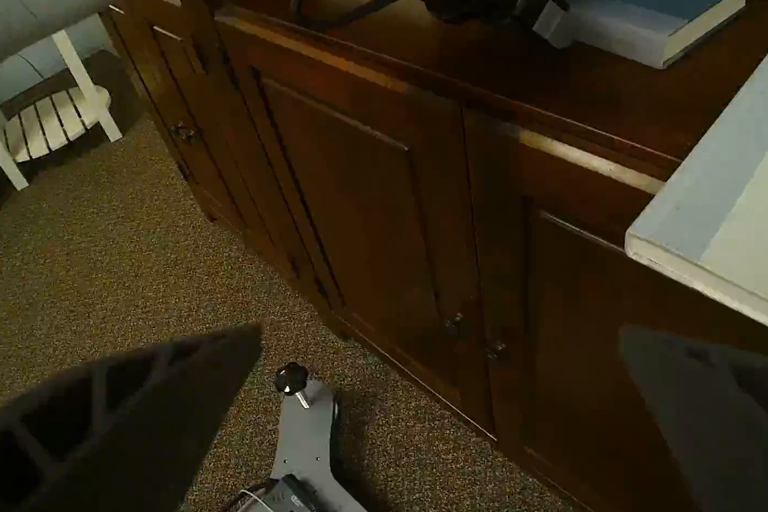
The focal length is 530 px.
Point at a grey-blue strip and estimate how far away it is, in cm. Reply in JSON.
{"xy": [703, 189], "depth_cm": 28.4}
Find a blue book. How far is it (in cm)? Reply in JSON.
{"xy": [640, 5], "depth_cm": 43.7}
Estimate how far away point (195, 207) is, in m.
1.577
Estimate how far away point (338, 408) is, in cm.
97.8
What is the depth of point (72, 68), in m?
1.740
